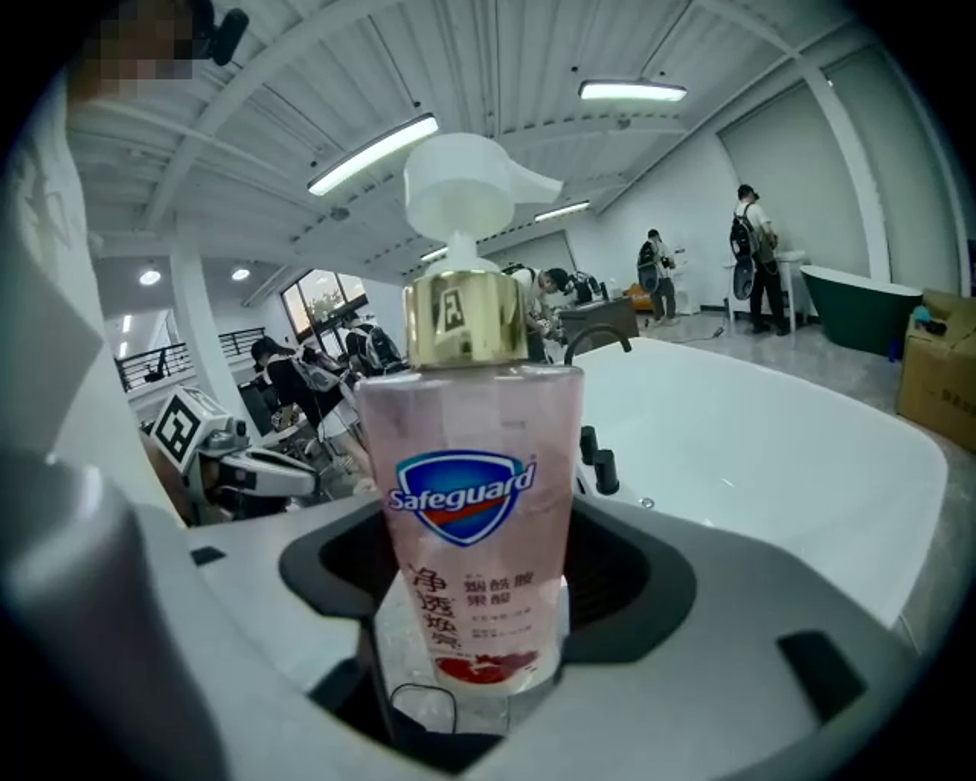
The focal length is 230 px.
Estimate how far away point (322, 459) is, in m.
1.920
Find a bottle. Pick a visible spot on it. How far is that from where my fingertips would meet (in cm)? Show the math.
Where the fingertips would meet: at (472, 491), depth ≈ 10.7 cm
Bottle: at (473, 438), depth ≈ 6.6 cm
Forward = object depth - fingertip depth = 6.6 - 10.7 = -4.1 cm
Right of the fingertips ≈ 0.3 cm
Down from the fingertips ≈ -3.7 cm
Distance = √(forward² + right² + down²) = √((-4.1)² + 0.3² + (-3.7)²) = 5.5 cm
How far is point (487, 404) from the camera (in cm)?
6.6
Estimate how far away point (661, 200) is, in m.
2.837
